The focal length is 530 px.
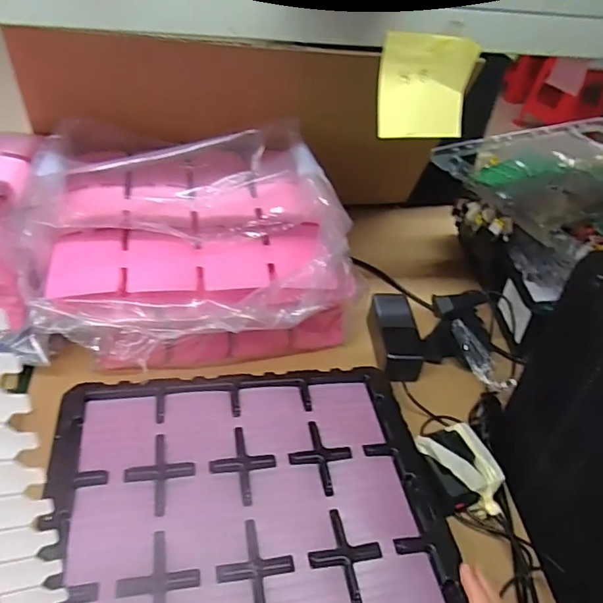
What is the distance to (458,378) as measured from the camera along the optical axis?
70.2 centimetres

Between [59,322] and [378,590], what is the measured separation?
41.4 cm

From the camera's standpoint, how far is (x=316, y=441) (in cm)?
56.6

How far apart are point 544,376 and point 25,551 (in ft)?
1.54

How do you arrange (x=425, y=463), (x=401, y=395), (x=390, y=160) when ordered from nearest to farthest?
(x=425, y=463) < (x=401, y=395) < (x=390, y=160)

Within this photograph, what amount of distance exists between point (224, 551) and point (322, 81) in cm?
75.7

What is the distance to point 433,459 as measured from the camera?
561 millimetres

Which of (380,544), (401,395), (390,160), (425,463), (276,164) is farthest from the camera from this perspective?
(390,160)

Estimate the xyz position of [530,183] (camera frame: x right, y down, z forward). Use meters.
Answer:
(0.332, -0.171, 0.763)

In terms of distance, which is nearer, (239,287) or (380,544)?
(380,544)

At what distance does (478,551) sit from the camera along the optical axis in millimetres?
540

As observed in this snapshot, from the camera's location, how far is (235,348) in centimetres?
70.3

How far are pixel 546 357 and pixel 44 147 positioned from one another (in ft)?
2.08

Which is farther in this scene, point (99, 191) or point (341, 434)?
point (99, 191)

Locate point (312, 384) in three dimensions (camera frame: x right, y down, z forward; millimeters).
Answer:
(13, 98, 625)

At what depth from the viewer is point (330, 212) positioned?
621 millimetres

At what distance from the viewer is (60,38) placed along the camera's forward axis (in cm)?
67.0

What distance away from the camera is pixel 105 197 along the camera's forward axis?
659 millimetres

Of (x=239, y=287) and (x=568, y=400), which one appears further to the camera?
(x=239, y=287)

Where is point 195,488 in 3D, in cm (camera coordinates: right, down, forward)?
(-10.3, 18.2, 51.2)

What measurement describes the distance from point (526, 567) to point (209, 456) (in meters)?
0.33

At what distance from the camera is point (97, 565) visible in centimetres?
44.9

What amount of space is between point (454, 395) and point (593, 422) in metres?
0.23
